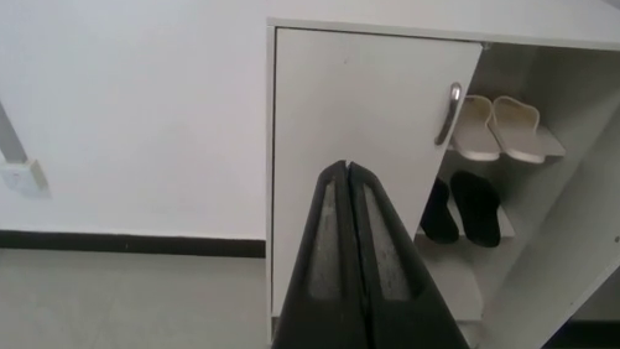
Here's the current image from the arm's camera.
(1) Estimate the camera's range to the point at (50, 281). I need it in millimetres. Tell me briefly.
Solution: The camera sees the point at (50, 281) at a depth of 999 mm.
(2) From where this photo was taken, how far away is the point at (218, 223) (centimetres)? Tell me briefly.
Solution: The point at (218, 223) sits 101.9 cm from the camera.
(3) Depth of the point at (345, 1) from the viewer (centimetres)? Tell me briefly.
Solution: From the lens, the point at (345, 1) is about 49.7 cm away.
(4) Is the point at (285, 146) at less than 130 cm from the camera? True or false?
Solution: True.
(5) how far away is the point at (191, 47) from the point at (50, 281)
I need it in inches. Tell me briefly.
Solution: The point at (50, 281) and the point at (191, 47) sit about 27.8 in from each other.
